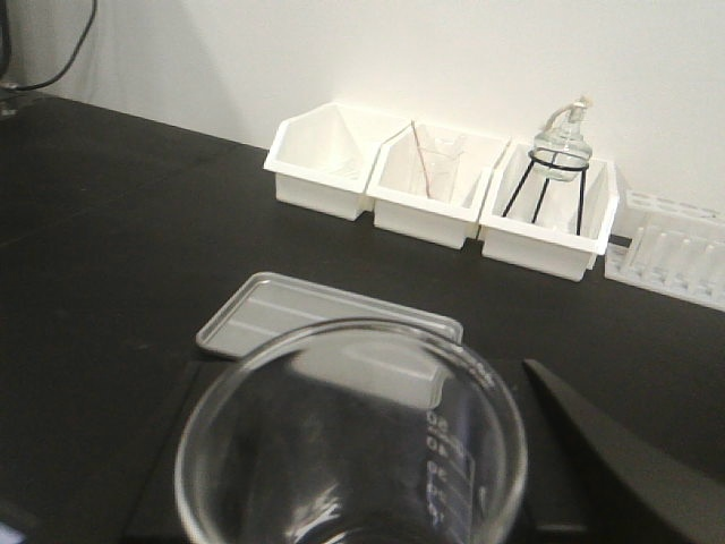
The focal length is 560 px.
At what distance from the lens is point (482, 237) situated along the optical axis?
30.87 inches

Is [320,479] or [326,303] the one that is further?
[326,303]

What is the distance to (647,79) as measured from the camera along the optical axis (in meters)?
0.81

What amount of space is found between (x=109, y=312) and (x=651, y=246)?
0.67 meters

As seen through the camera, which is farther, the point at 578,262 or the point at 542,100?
the point at 542,100

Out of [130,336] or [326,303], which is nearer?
[130,336]

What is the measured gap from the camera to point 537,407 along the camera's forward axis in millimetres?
98

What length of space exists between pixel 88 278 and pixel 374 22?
59.2 centimetres

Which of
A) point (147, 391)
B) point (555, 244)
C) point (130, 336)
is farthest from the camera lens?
point (555, 244)

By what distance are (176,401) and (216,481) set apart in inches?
0.62

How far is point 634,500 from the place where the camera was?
6.9 cm

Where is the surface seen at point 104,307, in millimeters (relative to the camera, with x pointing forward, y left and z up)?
(549, 250, -52)

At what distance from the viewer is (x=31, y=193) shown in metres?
0.76

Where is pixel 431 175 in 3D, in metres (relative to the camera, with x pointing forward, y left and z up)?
(0.870, -0.108, 0.123)

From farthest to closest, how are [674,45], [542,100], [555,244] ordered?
1. [542,100]
2. [674,45]
3. [555,244]

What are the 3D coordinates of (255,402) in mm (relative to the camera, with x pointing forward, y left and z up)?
(103, 19, -27)

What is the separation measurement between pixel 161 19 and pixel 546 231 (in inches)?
31.29

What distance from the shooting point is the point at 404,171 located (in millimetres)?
846

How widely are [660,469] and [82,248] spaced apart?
675mm

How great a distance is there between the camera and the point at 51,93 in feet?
3.92

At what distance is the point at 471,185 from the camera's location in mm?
908

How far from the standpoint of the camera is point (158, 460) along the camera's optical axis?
8.3 cm

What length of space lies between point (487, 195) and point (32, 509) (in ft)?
1.93
